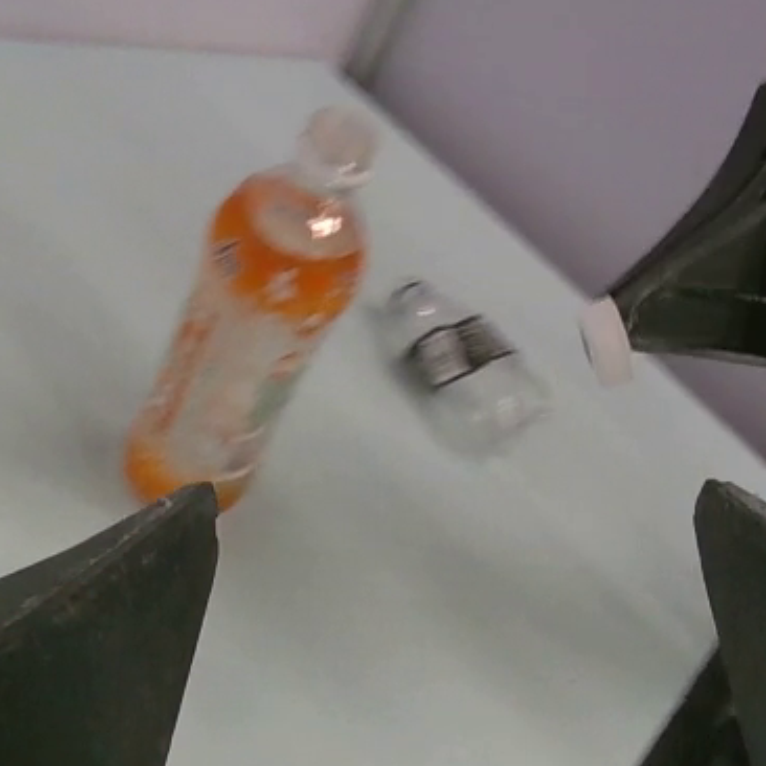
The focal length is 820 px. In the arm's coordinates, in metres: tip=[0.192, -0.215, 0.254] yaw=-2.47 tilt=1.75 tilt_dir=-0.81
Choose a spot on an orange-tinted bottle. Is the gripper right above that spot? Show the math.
Orange-tinted bottle: at (283, 256)
Spot straight below the gripper: below the image
Error right in the image: about -0.039 m
Error up in the image: about 0.171 m
Image right, in the arm's axes = (cos(yaw), sin(yaw)) = (cos(-2.47), sin(-2.47)) = (-0.783, -0.622)
Image up, in the arm's axes = (-sin(yaw), cos(yaw)) = (0.622, -0.783)
Move = error right * image right + error up * image up = -0.039 * (-0.783, -0.622) + 0.171 * (0.622, -0.783) = (0.137, -0.110) m
Target = tip + move = (0.192, -0.215) + (0.137, -0.110) = (0.329, -0.325) m
Length of the move = sqrt(0.137^2 + (-0.110)^2) = 0.176 m
Lined up (within 0.02 m)? 0.176 >= 0.02, so no
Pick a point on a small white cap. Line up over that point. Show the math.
Small white cap: at (605, 335)
Spot straight below the gripper: below the image
Error right in the image: about 0.070 m
Error up in the image: about 0.130 m
Image right, in the arm's axes = (cos(yaw), sin(yaw)) = (cos(-2.47), sin(-2.47)) = (-0.783, -0.622)
Image up, in the arm's axes = (-sin(yaw), cos(yaw)) = (0.622, -0.783)
Move = error right * image right + error up * image up = 0.070 * (-0.783, -0.622) + 0.130 * (0.622, -0.783) = (0.026, -0.145) m
Target = tip + move = (0.192, -0.215) + (0.026, -0.145) = (0.218, -0.360) m
Length of the move = sqrt(0.026^2 + (-0.145)^2) = 0.147 m
Lined up before the move (within 0.02 m)? 0.147 >= 0.02, so no
